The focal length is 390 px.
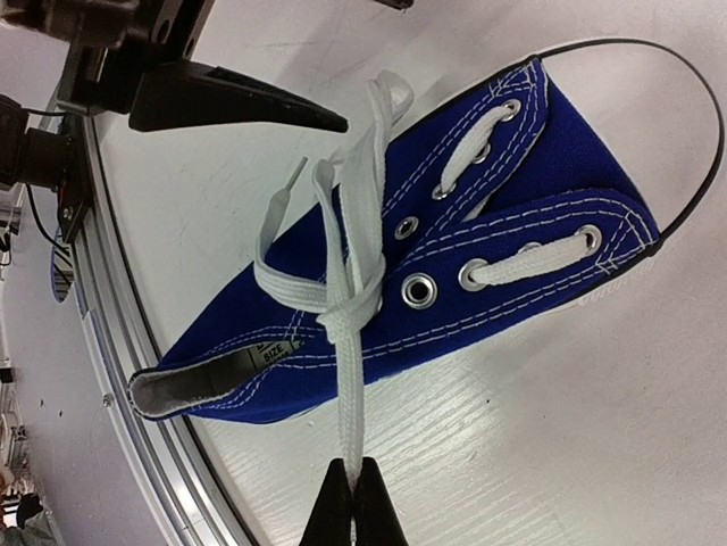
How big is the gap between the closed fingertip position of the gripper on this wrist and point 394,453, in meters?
0.08

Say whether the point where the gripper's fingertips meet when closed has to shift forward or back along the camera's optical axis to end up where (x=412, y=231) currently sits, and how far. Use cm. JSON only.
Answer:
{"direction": "forward", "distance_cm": 2.7}

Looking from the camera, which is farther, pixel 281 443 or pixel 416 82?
pixel 281 443

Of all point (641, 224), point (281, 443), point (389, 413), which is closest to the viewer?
point (641, 224)

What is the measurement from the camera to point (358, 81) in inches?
7.37

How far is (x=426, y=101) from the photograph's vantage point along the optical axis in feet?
0.55

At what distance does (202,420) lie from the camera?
0.760 feet

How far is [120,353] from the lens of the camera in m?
0.27

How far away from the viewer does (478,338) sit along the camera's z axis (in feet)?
0.36

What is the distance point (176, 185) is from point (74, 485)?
38.9cm

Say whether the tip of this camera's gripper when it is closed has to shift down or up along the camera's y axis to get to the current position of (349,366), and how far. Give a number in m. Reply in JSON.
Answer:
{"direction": "up", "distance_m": 0.027}

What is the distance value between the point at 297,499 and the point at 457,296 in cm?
15.9

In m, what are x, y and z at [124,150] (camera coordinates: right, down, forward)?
(-0.219, -0.116, 0.315)

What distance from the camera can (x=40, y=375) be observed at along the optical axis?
0.40 metres

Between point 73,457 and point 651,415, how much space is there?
0.51 metres

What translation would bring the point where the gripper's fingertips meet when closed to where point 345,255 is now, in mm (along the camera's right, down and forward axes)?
(-5, -56, 16)

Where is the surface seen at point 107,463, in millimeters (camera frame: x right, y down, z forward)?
(-230, 176, 284)

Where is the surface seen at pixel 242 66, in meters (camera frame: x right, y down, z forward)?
(-0.077, -0.141, 0.235)

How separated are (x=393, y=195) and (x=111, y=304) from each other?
0.26m

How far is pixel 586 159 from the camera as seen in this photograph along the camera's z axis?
0.10 m

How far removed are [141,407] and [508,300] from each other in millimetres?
144

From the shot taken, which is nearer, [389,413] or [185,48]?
[185,48]

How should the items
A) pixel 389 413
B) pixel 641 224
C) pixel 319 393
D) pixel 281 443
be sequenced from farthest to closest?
pixel 281 443, pixel 389 413, pixel 319 393, pixel 641 224

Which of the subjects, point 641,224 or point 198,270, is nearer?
point 641,224

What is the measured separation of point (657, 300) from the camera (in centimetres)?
11.6

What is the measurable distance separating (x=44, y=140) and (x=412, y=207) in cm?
41.7

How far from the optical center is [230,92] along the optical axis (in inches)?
4.64
